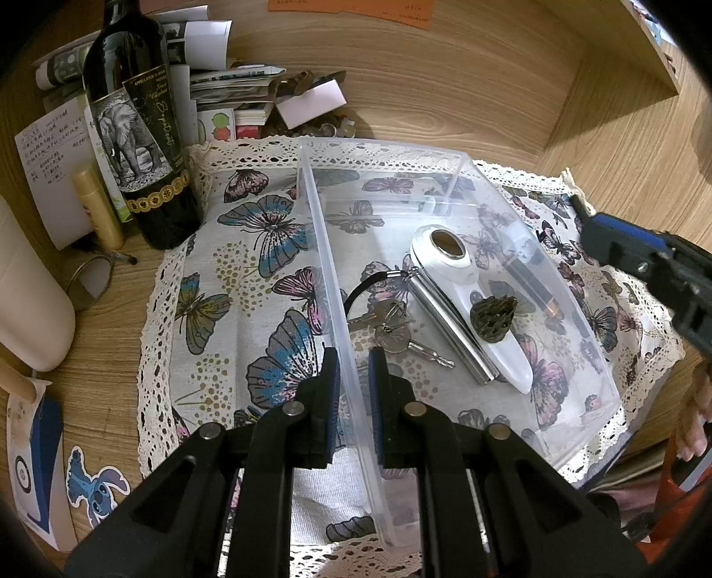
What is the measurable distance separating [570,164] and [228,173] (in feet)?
1.845

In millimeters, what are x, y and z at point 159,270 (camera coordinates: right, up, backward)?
(-177, 15, -200)

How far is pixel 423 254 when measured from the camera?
198 millimetres

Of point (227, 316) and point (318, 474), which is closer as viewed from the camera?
point (318, 474)

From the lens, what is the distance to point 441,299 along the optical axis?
192mm

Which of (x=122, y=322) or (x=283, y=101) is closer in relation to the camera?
(x=122, y=322)

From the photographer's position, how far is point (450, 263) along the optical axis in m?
0.191

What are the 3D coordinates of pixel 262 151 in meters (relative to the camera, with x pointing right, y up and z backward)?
(-0.096, 0.138, -0.244)

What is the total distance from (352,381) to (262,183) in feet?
0.760

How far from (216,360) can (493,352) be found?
7.41 inches

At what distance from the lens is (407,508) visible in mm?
119

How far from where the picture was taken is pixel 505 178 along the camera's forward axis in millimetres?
370

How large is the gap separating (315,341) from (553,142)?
22.55 inches

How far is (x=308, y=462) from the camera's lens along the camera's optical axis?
0.064m

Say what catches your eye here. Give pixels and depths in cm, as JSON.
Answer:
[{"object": "white gadget", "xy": [472, 303], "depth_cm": 18.7}, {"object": "dark cone", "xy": [494, 314], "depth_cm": 17.2}]

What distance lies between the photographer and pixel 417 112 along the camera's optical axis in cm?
34.6

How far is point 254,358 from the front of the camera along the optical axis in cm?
16.3

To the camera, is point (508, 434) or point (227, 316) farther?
point (227, 316)
